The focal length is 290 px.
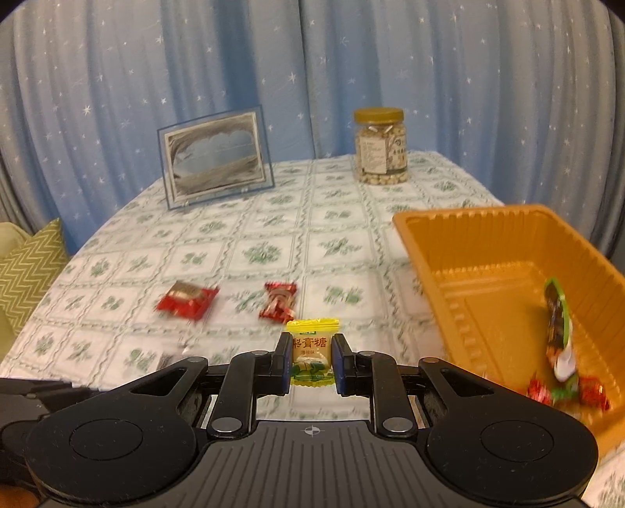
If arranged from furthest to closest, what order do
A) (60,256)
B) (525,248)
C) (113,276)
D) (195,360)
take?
(60,256) > (113,276) > (525,248) > (195,360)

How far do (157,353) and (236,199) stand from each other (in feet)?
1.186

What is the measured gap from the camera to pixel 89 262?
433mm

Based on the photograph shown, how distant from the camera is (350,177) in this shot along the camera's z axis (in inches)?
22.36

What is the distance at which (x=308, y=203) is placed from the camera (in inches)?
19.22

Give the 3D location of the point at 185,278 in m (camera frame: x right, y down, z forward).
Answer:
(-0.163, 0.010, 0.356)

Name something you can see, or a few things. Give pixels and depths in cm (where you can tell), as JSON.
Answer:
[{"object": "orange tray", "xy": [449, 250], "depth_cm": 29.3}, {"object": "green zigzag cushion", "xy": [27, 269]}, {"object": "yellow candy packet", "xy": [312, 351], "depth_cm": 13.5}, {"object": "green-edged dark wrapper", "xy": [556, 312], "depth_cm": 19.1}]

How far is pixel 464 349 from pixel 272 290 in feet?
0.647

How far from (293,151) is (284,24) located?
352mm

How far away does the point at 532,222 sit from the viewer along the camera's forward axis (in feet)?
0.898

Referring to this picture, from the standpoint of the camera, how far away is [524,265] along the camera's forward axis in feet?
0.948

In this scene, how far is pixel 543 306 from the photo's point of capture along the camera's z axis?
235mm

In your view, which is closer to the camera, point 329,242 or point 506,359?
point 506,359

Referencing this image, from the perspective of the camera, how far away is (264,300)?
0.306 meters

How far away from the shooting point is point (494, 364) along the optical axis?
201 mm

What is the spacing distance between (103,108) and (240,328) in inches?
36.04

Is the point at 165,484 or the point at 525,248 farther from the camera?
the point at 525,248

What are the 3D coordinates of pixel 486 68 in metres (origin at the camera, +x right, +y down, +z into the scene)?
(0.517, -0.596, 0.590)
